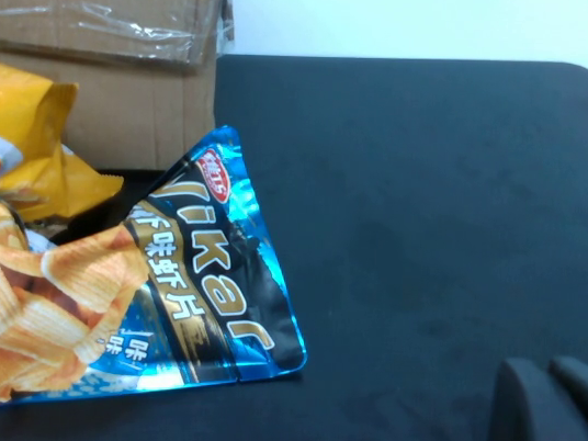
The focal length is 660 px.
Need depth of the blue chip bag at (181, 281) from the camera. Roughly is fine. Depth: 33 centimeters.
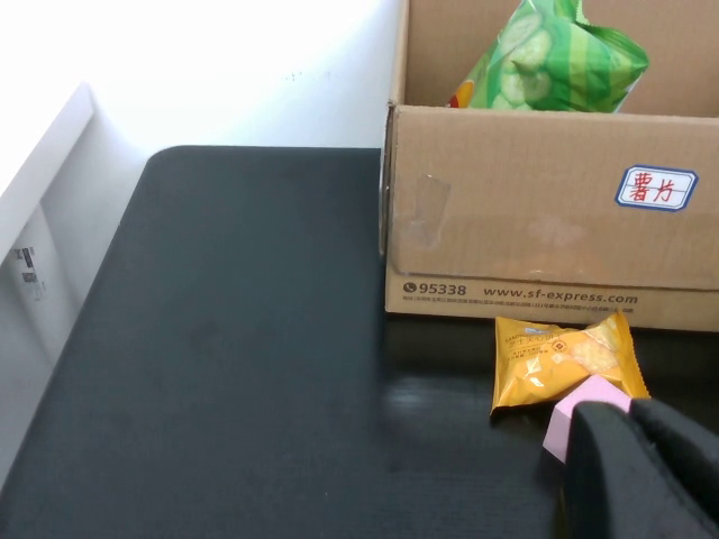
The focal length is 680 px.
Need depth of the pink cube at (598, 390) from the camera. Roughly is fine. Depth: 38 centimeters.
